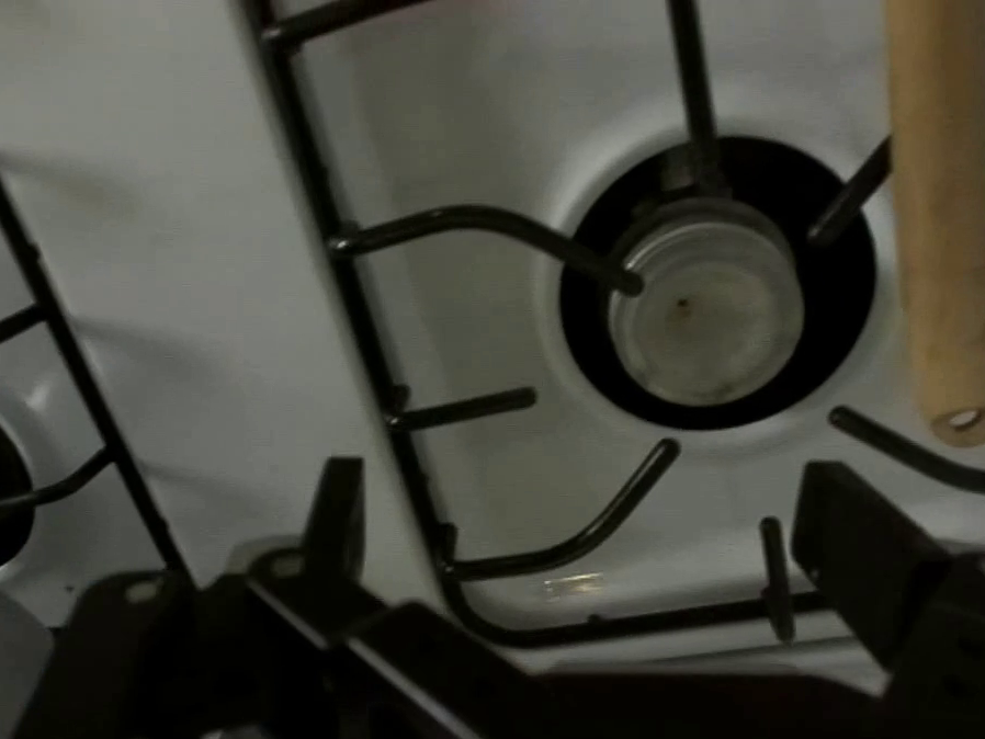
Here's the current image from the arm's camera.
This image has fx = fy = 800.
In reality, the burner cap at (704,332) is 6 centimeters wide.
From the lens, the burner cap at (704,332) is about 26 centimeters away.
